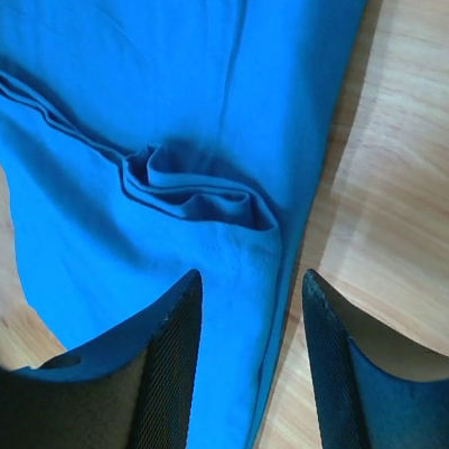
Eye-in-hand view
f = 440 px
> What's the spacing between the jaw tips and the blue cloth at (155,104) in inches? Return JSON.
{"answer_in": 3.6}
